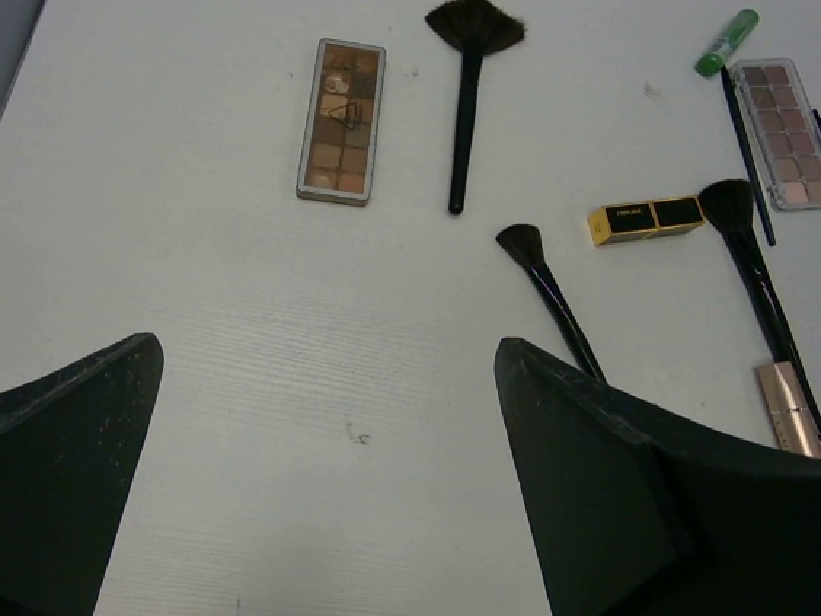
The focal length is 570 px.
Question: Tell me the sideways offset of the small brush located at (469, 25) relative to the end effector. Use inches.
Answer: From here, 3.9 inches to the right.

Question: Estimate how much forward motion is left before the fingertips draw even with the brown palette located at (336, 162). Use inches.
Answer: Estimated 9.4 inches.

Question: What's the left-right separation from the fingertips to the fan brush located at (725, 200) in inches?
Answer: Should be 11.0 inches to the right.

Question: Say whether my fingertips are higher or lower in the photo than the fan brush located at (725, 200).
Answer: The fingertips are lower in the photo.

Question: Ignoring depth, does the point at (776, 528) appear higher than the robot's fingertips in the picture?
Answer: No.

